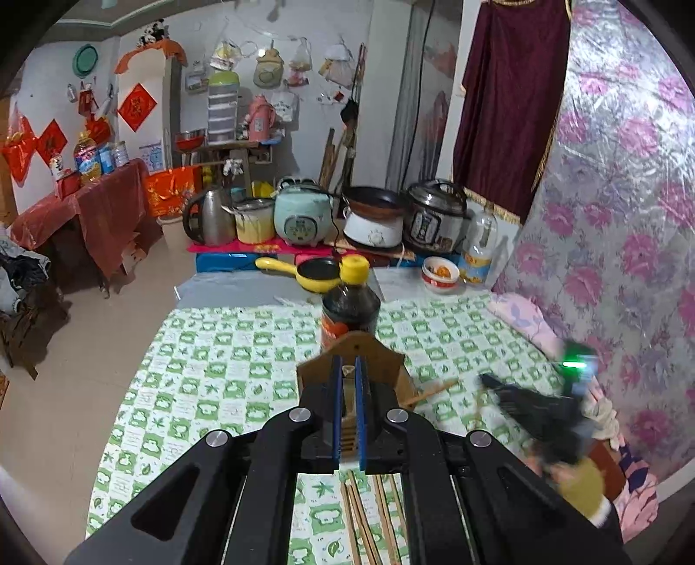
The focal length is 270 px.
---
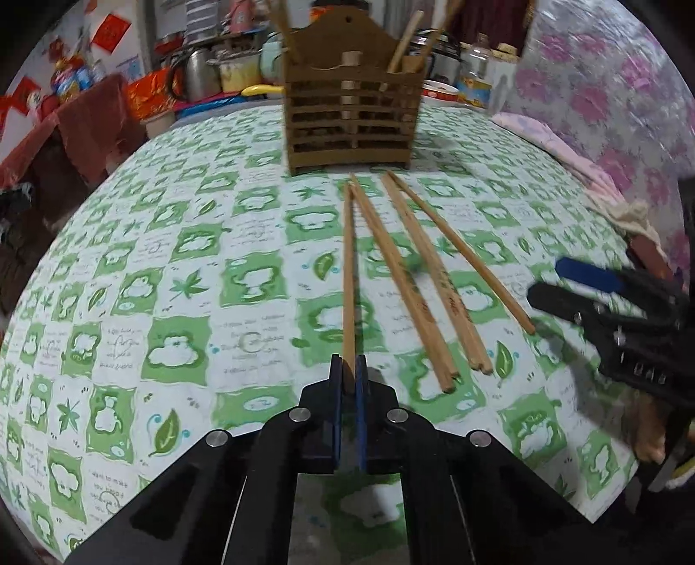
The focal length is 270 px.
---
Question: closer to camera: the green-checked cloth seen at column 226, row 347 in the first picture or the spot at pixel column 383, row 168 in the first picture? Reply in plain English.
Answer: The green-checked cloth seen at column 226, row 347 in the first picture, I think.

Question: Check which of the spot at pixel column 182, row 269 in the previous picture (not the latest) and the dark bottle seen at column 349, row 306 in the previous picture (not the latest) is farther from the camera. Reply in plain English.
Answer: It would be the spot at pixel column 182, row 269 in the previous picture (not the latest).

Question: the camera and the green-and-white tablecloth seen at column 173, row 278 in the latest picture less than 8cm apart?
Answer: No.

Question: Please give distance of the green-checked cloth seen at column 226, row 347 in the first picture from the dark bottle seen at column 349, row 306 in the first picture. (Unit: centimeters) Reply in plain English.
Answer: Looks like 34.1cm.

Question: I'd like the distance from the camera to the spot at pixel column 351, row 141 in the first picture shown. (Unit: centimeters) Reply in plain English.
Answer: Close to 197.8cm.

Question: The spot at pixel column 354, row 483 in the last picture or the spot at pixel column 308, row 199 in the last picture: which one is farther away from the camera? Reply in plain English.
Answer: The spot at pixel column 308, row 199 in the last picture.

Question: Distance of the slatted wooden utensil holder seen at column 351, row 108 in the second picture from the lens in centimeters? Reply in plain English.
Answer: 21.2cm or so.

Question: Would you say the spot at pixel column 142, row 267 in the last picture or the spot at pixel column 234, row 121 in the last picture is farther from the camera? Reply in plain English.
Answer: The spot at pixel column 234, row 121 in the last picture is farther.

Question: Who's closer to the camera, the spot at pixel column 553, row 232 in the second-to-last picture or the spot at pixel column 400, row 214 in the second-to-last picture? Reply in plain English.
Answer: Should be the spot at pixel column 553, row 232 in the second-to-last picture.

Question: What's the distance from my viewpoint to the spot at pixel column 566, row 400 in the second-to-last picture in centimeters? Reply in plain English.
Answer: The camera is 16.9cm from the spot at pixel column 566, row 400 in the second-to-last picture.

